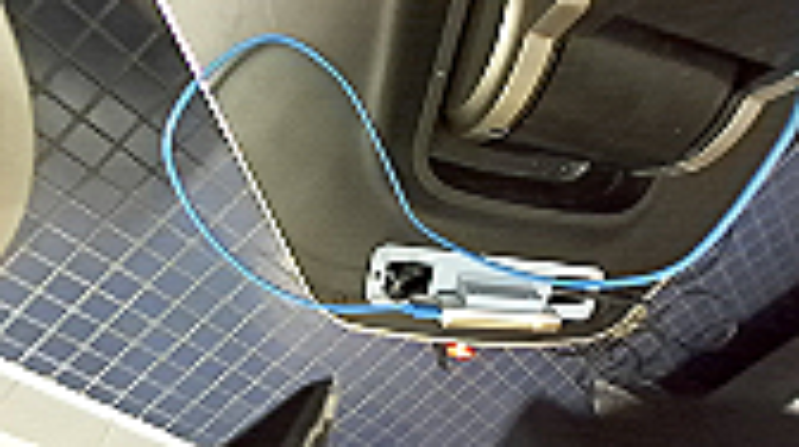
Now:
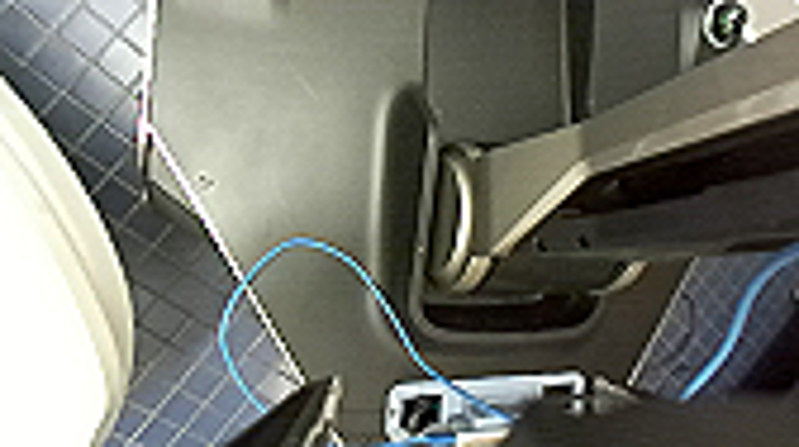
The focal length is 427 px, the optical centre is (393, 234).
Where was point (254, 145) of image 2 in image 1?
out of view
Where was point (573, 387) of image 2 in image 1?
[587, 282]
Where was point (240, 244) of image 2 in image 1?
[198, 27]
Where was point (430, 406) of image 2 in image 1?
[419, 274]
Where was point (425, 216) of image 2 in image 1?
[453, 25]
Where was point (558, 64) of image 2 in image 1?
out of view
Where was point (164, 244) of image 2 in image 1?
[145, 53]
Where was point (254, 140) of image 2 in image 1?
out of view
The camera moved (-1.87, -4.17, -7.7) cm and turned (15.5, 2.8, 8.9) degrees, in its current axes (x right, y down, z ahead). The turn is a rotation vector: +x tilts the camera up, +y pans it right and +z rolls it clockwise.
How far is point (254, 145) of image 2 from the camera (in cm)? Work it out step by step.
In image 1: out of view, so can't triangulate
Depth by eye ≈ 35.7 cm
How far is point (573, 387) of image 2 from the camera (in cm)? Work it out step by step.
In image 1: (587, 282)
Lens distortion: small
Without the rotation = (587, 282) rotated by (-15.5, -2.8, -8.9) degrees = (587, 371)
Parallax in y = 371 − 387 = -16 px
Pixels from centre = 371 − 234 = 137 px
Depth = (focal length × move down − pixels from centre × move ahead) / parallax = (427 × (-4.17) − 137 × (-7.7)) / (-16) = (-1780.59 − (-1054.9)) / (-16) = -725.69 / (-16) = 45.4 cm
